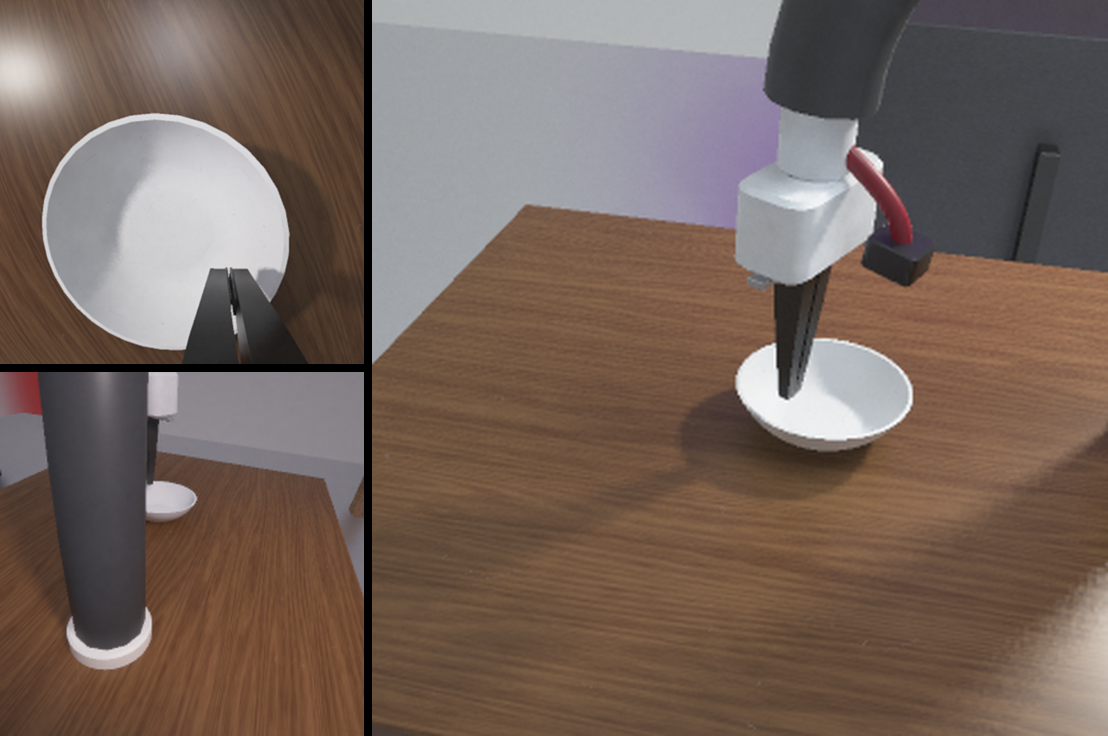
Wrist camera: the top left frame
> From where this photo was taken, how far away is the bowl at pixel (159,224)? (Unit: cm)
Approximately 18.3 cm
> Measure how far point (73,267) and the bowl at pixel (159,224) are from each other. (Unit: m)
Approximately 0.066 m
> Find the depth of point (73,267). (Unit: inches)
Approximately 6.7 in
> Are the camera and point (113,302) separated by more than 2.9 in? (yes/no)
Yes
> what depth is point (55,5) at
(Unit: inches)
Approximately 6.8 in
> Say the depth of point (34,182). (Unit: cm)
Approximately 19.5 cm
